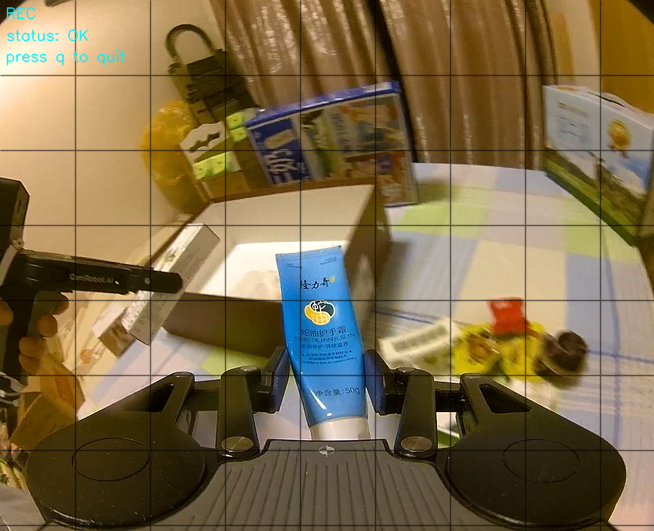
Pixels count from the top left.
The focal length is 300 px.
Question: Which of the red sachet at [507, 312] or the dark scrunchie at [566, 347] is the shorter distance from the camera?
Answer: the dark scrunchie

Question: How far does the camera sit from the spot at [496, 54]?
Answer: 92.2 centimeters

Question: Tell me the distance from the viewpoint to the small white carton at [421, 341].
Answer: 31.2 centimeters

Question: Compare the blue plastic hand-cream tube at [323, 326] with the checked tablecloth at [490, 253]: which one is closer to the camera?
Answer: the blue plastic hand-cream tube

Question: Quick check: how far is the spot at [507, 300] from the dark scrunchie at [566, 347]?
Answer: 9.5 centimeters

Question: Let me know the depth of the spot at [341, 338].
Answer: 14.5 centimeters

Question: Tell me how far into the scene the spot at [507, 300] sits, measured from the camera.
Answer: 31.3 centimeters

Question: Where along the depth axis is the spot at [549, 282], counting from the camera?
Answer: 33.0 centimeters

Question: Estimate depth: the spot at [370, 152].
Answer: 49.2 centimeters

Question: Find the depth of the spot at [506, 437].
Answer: 5.3 centimeters

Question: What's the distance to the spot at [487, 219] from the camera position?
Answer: 46.1 centimeters

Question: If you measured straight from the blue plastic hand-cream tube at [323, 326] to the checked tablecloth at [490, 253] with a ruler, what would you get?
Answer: 35.6 centimeters

